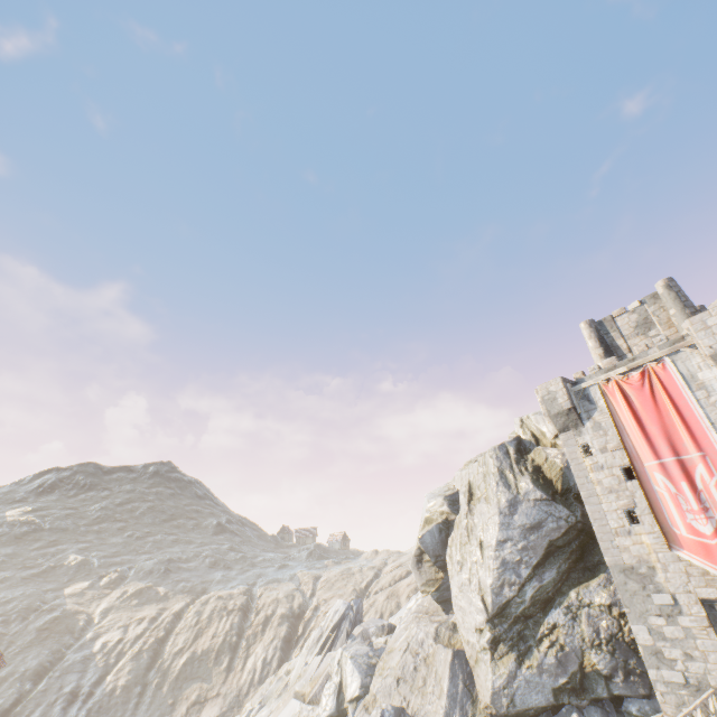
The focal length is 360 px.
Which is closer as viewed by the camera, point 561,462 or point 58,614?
point 561,462

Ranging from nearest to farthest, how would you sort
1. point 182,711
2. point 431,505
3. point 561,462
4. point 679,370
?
point 679,370
point 561,462
point 431,505
point 182,711

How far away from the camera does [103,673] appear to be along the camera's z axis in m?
39.3

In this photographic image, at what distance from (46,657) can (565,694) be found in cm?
5436

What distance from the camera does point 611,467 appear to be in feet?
58.7

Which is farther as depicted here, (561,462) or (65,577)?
(65,577)

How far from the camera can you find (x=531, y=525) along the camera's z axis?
69.2ft

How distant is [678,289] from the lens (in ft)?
69.9

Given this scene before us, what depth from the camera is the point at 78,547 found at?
72562 millimetres

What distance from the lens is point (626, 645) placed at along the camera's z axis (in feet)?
55.9

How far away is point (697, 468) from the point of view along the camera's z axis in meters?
15.2

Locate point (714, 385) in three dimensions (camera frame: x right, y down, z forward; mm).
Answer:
(15294, 1180, 15414)

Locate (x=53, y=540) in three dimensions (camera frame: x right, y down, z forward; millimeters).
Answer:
(-62909, 37515, 73875)

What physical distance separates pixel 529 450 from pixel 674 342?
36.2ft

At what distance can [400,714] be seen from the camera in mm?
22734

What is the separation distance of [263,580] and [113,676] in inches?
1056

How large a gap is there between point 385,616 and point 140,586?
4300 cm

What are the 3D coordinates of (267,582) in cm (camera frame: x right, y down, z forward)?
(-1585, 3879, 6222)

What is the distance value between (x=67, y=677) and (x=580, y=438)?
55.8 m

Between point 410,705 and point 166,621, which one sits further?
point 166,621

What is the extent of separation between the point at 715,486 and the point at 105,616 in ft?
226

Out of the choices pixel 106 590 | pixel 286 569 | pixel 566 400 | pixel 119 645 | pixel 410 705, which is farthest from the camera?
pixel 286 569

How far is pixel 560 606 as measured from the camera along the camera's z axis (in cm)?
1897
